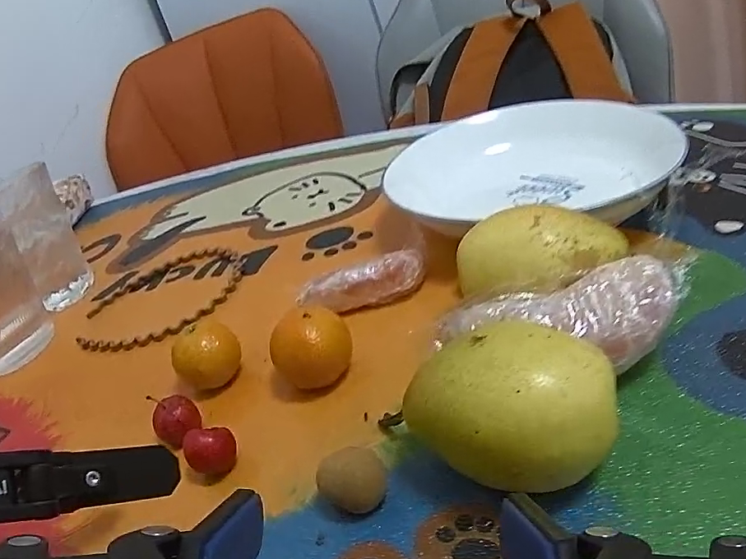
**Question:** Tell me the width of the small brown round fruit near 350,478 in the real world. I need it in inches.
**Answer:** Probably around 1.1 inches.

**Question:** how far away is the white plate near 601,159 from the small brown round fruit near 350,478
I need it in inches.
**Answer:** Close to 12.2 inches.

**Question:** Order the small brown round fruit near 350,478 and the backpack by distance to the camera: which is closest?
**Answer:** The nearer one is the small brown round fruit.

